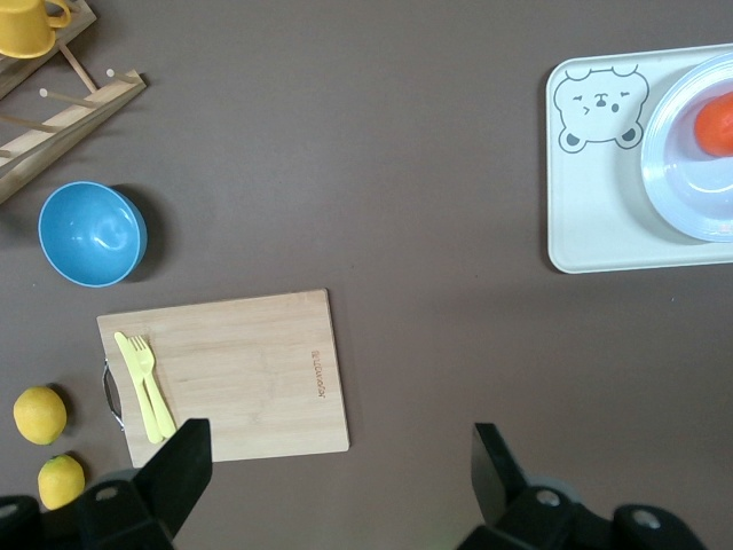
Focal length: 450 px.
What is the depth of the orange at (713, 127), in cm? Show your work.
Actual span ≈ 6.4 cm
Edges: (713, 99), (713, 155)
Span in the image = 155 - 99 = 56 px
Depth = focal length × actual span / span in the image = 450 × 6.4 / 56 = 51.4 cm
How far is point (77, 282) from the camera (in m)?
0.580
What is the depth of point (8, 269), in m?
0.627
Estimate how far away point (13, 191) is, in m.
0.590
